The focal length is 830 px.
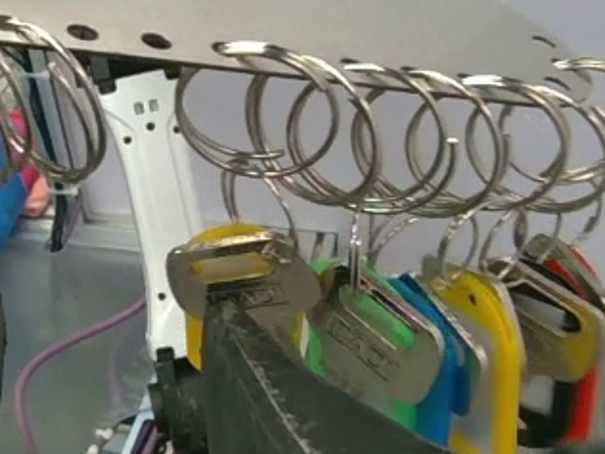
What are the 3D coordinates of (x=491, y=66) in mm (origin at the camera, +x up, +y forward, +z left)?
(25, 137, -28)

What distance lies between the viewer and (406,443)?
0.285ft

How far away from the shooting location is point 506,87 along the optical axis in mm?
133

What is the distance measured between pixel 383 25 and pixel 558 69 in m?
0.030

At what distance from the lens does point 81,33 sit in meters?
0.104

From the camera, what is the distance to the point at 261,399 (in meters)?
0.096

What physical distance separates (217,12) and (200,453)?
0.512 m

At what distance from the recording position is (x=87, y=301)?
0.827 meters

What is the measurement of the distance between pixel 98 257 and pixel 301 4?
30.96 inches

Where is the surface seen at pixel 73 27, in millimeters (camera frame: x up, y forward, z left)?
(26, 103, 29)

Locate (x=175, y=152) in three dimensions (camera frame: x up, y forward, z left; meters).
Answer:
(0.051, 0.556, 0.087)

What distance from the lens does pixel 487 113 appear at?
0.131 m

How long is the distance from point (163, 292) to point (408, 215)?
438 millimetres

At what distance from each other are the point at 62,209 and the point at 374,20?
31.79 inches

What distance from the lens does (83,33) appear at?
10.4 cm

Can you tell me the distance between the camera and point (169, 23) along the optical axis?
111mm

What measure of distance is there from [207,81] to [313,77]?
2.318 feet

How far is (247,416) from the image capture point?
0.096 metres
